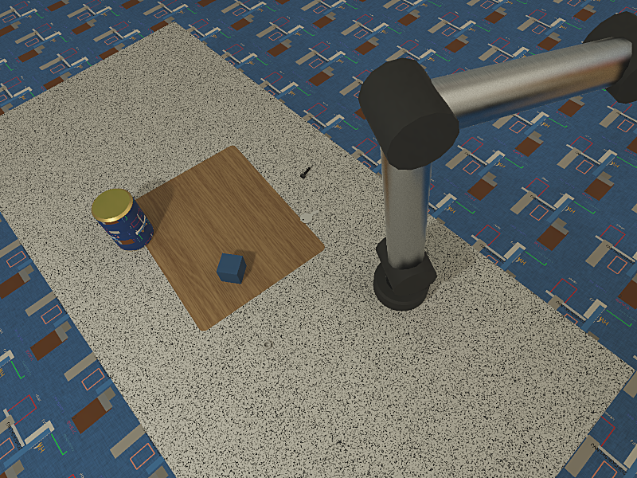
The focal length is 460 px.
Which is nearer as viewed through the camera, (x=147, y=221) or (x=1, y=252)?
(x=147, y=221)

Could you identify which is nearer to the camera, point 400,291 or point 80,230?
point 400,291

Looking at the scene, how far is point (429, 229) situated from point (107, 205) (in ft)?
1.940

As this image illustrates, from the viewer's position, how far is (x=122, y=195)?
820mm

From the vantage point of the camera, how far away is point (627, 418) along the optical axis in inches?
49.68

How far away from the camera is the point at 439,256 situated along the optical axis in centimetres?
84.4

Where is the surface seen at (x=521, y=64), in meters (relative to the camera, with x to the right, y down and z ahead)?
(0.212, -0.181, 0.477)

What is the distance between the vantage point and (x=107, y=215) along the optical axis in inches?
31.44

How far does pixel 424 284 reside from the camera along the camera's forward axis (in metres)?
0.734

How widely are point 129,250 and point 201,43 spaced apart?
2.084 feet

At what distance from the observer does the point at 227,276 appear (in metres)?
0.817

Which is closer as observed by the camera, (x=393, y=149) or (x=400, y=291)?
(x=393, y=149)

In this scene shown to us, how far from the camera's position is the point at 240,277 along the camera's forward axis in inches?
32.49

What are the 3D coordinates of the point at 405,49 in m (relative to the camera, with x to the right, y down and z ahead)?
(0.404, -0.876, 2.122)

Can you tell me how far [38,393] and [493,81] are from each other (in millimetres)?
1521

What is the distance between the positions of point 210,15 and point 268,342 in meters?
2.110

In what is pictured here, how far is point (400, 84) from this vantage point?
1.392 feet
